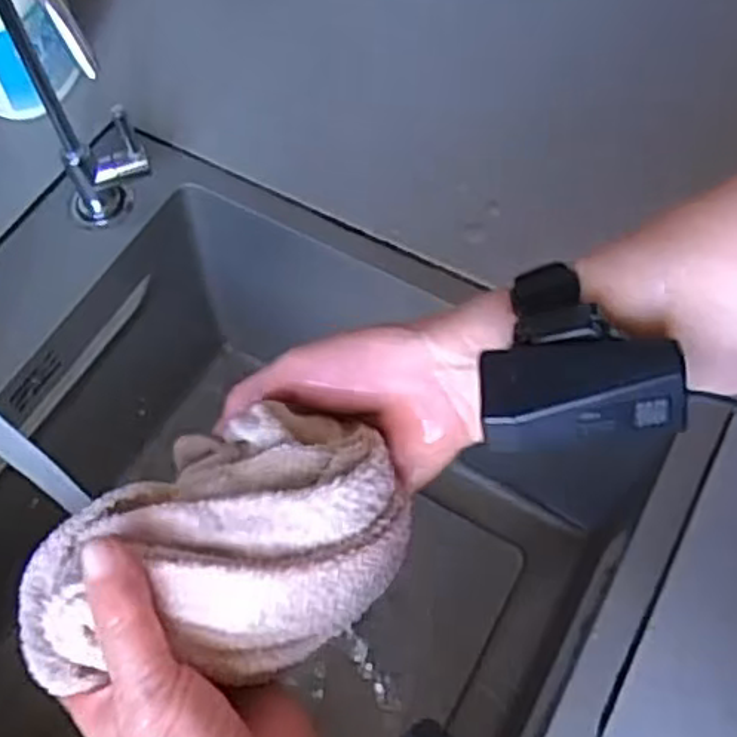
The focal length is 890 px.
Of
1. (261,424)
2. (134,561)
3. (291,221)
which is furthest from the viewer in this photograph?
(291,221)

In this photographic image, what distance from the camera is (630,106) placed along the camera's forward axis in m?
1.465

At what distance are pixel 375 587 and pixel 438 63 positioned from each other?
3.509ft

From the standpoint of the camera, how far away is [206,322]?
2.292ft

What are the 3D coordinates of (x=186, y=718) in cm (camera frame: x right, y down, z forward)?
(-6.0, 11.3, 30.1)

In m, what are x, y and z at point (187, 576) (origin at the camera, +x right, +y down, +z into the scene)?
(-0.064, 0.072, 0.320)

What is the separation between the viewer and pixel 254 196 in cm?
59.5

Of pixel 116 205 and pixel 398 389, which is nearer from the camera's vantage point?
pixel 398 389

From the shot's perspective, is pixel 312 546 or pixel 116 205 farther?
pixel 116 205

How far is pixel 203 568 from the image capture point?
0.320 meters

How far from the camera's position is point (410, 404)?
375mm

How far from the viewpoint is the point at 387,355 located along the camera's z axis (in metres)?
0.371

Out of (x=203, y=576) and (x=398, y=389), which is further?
(x=398, y=389)

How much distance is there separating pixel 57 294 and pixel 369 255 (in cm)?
20.4

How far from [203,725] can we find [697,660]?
0.258m

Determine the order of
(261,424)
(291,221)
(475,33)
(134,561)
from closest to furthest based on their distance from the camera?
(134,561)
(261,424)
(291,221)
(475,33)

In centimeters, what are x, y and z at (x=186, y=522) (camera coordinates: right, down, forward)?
(-6.8, 5.6, 33.4)

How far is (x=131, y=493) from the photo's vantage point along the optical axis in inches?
13.88

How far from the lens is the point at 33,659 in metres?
0.333

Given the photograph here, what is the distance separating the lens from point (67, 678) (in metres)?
0.330

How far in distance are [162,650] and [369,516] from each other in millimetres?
87

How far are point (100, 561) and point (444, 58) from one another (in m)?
1.106

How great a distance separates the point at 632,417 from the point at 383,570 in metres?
0.109
